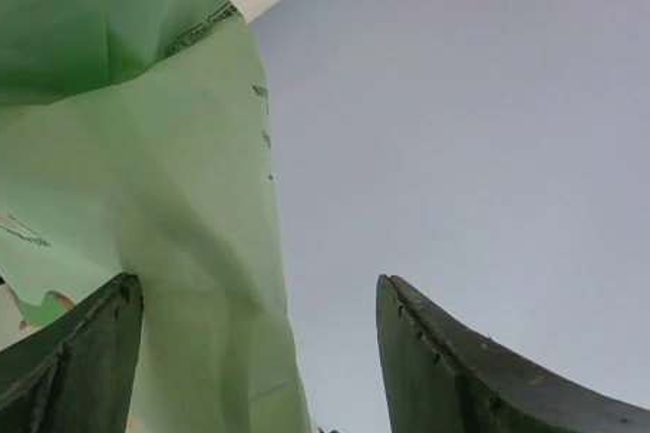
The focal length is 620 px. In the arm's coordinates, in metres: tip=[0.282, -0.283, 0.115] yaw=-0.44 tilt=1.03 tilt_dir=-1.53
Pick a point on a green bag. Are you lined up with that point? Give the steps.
Green bag: pixel (72, 78)
Where the gripper would land if it went straight down: (230, 251)
Offset right in the image ~ -0.006 m
Offset up in the image ~ -0.006 m (measured parallel to the ground, though from here the point appears above the landing spot)
Image right, in the arm's axes = (cos(yaw), sin(yaw)) = (cos(-0.44), sin(-0.44)) = (0.905, -0.426)
Image up, in the arm's axes = (-sin(yaw), cos(yaw)) = (0.426, 0.905)
Move = offset right * image right + offset up * image up = -0.006 * (0.905, -0.426) + (-0.006) * (0.426, 0.905) = (-0.008, -0.003) m
Target = tip + move = (0.282, -0.283) + (-0.008, -0.003) = (0.274, -0.286) m
Distance to move = sqrt((-0.008)**2 + (-0.003)**2) = 0.009 m
Lined up (within 0.02 m)? 0.009 < 0.02, so yes
